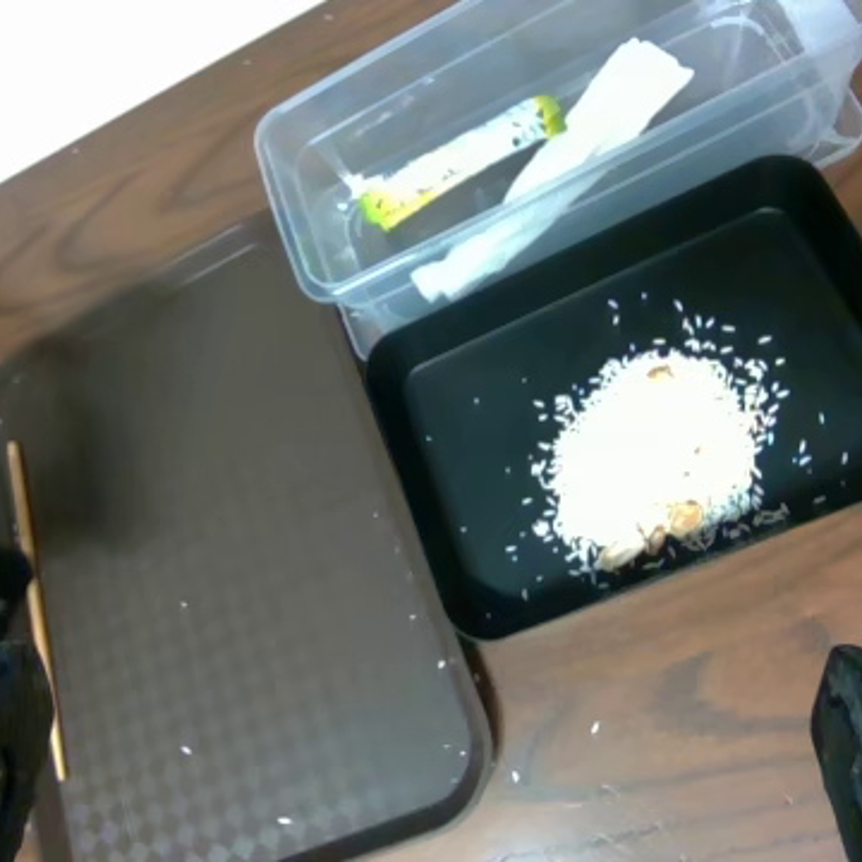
I want to know how far the brown tray seen at (276,733) is from the camera. I need it in cm. Number only.
46.1

Please say distance from gripper finger tip until the black tray seen at (745,250). I need it in cm. Number only.
41.8

Vertical misalignment, gripper frame, to the brown tray seen at (276,733): how much and which way (cm)?
down: 28.6

The gripper needs to line up with the brown tray seen at (276,733); what side-to-side move does that take (cm)?
left: 8.8

